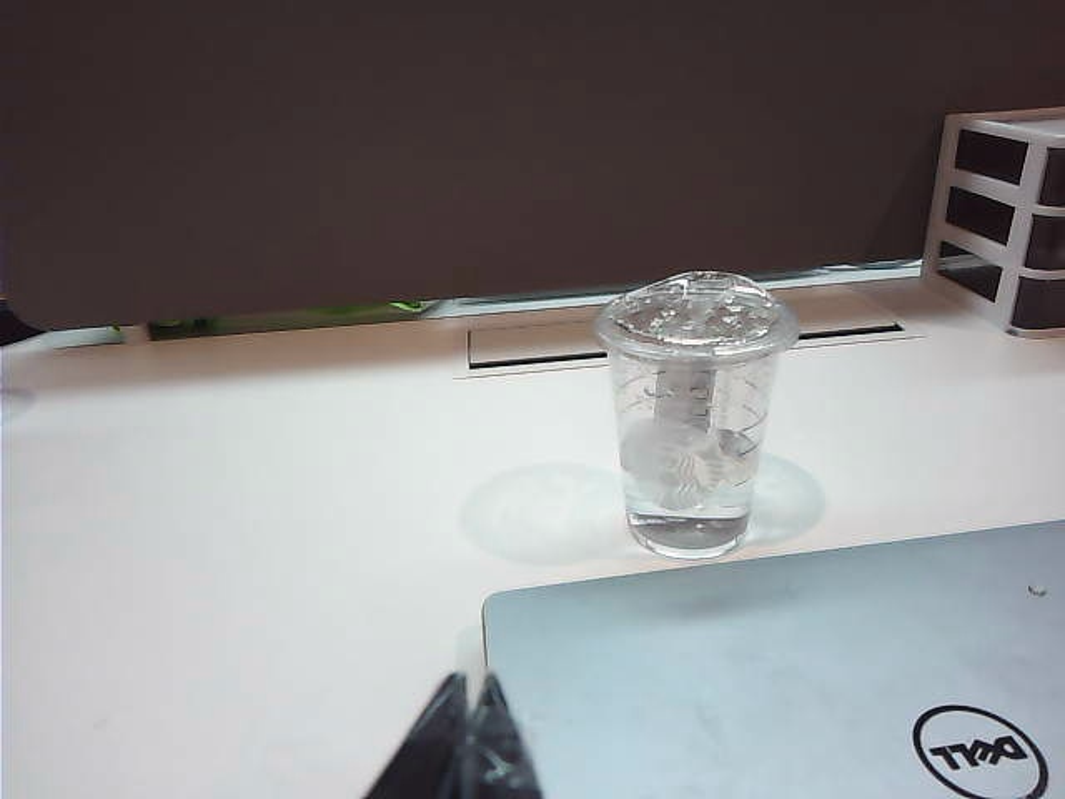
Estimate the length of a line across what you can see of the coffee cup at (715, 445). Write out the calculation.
True span ~ 14.3 cm
Endpoints: (688, 273), (732, 549)
Apparent span = sqrt((732 - 688)**2 + (549 - 273)**2) = 279 px
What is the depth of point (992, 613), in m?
0.310
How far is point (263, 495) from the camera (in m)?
0.460
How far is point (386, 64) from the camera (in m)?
0.624
